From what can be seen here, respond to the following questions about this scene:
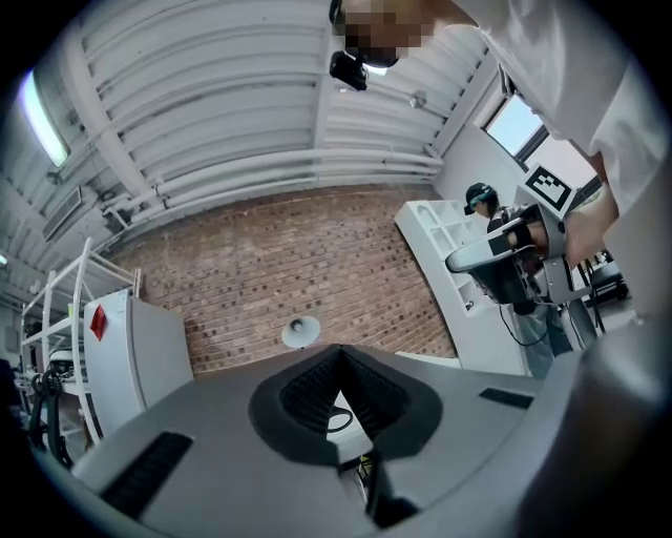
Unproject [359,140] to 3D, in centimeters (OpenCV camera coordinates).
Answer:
(25.7, -144.4, 148.8)

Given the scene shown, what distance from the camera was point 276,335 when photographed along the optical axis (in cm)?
103.9

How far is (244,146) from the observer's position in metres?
1.164

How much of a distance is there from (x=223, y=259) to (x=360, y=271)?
117.2 centimetres

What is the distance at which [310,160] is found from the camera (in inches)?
52.19

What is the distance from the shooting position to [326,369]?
8.6 cm

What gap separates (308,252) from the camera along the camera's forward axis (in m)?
1.329

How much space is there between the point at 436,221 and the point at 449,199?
116.8 centimetres

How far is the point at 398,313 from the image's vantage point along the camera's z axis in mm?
1272

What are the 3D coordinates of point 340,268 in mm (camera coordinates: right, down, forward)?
(34, 0, 1334)

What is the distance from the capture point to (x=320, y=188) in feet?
5.430

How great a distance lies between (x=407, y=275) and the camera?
1.435m

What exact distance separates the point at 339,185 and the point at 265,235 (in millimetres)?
1047

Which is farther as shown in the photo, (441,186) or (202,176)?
(441,186)

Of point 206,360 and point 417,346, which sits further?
point 417,346

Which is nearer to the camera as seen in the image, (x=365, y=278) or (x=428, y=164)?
(x=365, y=278)

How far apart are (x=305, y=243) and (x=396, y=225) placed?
1.022 metres

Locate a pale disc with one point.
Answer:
(300, 332)
